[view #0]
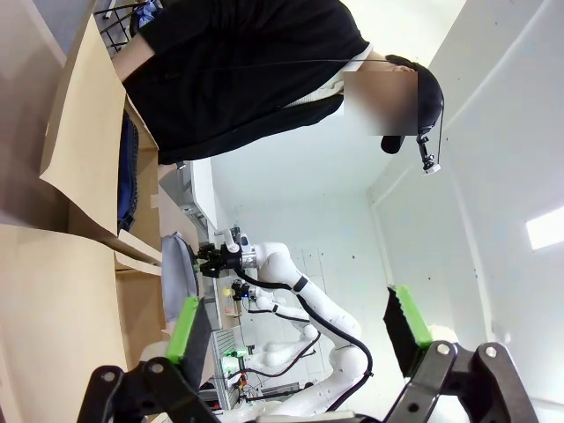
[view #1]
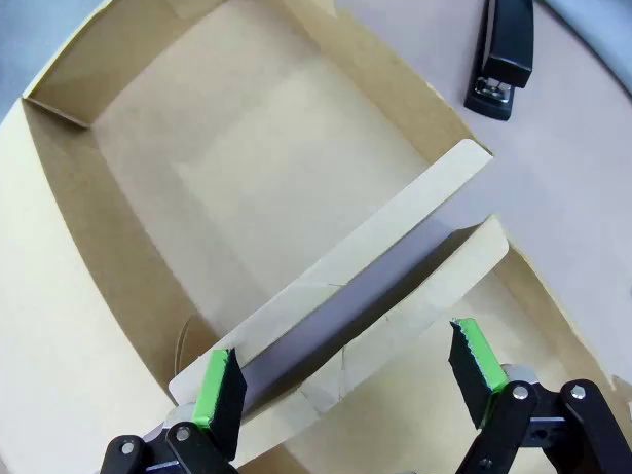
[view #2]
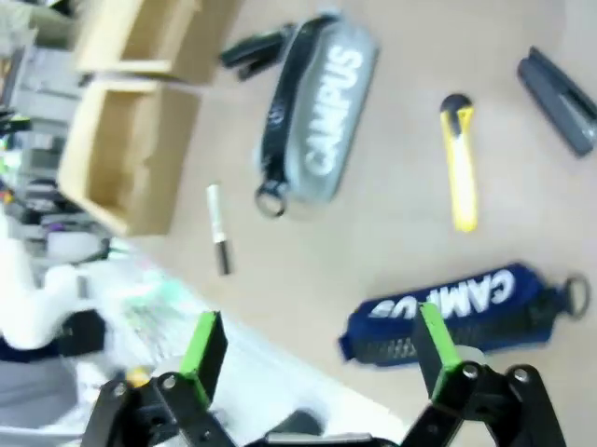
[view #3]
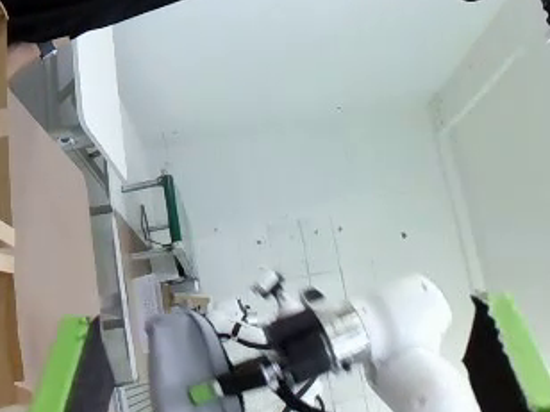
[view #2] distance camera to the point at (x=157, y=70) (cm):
43
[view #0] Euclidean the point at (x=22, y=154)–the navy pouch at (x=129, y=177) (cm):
20
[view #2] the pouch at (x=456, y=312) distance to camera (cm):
29
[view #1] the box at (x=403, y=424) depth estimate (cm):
22
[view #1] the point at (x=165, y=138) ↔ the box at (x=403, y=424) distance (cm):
27
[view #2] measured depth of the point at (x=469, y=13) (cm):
30
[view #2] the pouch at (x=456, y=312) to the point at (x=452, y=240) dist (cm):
8
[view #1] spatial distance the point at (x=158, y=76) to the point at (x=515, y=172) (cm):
28
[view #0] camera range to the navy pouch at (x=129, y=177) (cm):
48
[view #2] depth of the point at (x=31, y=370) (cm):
260
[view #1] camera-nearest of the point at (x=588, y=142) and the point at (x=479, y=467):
point at (x=479, y=467)
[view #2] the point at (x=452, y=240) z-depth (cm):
33
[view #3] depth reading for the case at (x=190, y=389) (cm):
78
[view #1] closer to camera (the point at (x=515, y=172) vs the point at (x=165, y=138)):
point at (x=515, y=172)
